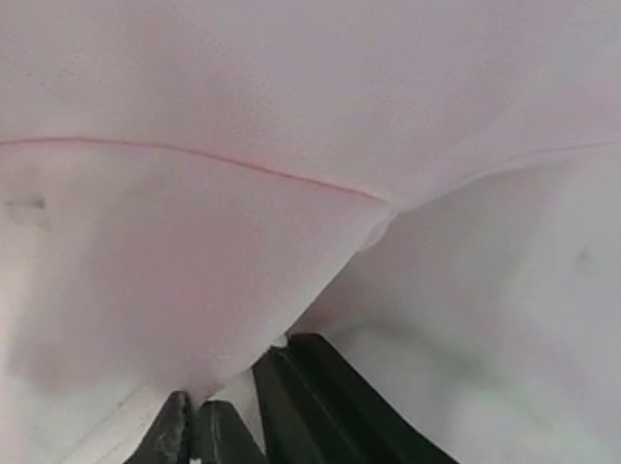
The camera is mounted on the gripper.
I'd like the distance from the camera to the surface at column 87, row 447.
21 cm

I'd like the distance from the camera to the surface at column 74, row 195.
18 cm

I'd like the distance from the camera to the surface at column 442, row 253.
23 cm

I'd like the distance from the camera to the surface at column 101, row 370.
20 cm

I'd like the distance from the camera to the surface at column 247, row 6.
18 cm

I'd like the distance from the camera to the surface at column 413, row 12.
20 cm

